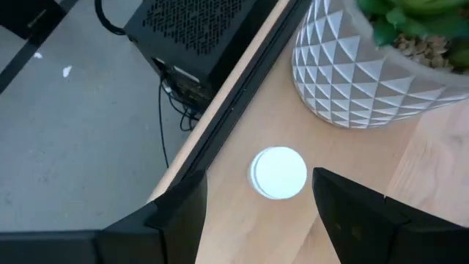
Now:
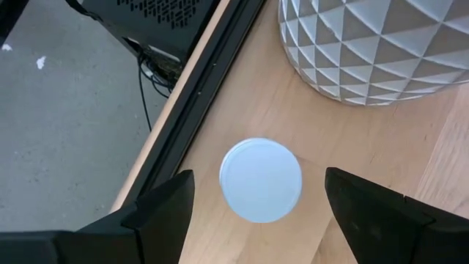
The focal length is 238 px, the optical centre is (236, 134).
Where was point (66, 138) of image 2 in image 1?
[79, 143]
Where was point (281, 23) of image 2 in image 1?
[294, 66]
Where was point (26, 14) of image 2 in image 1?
[60, 28]
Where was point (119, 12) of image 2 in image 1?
[154, 37]
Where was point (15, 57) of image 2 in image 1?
[44, 64]
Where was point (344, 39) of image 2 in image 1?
[333, 83]
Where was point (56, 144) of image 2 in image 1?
[69, 147]
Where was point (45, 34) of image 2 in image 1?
[74, 47]
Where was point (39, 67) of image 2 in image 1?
[65, 75]
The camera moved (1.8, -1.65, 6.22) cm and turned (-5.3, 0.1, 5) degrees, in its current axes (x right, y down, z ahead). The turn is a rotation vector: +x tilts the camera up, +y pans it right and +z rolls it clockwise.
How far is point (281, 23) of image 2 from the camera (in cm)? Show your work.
Match in image 1: (294, 66)
Lens distortion: small
Without the rotation = (294, 66) rotated by (5.3, -0.1, -5) degrees = (288, 37)
Disparity in y = 37 − 23 = 14 px
Pixels from centre = 37 − 134 = -97 px
Depth = (focal length × move down − pixels from centre × move ahead) ÷ disparity = (238 × (-1.65) − (-97) × 6.22) ÷ 14 = (-392.7 − (-603.34)) ÷ 14 = 210.64 ÷ 14 = 15.0 cm
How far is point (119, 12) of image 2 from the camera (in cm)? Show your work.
Match in image 1: (154, 37)
Lens distortion: small
Without the rotation = (154, 37) rotated by (5.3, -0.1, -5) degrees = (141, 18)
Disparity in x = 141 − 119 = 22 px
Pixels from centre = 141 − 236 = -95 px
Depth = (focal length × move right − pixels from centre × move ahead) ÷ disparity = (238 × 1.8 − (-95) × 6.22) ÷ 22 = (428.4 − (-590.9)) ÷ 22 = 1019.3 ÷ 22 = 46.3 cm
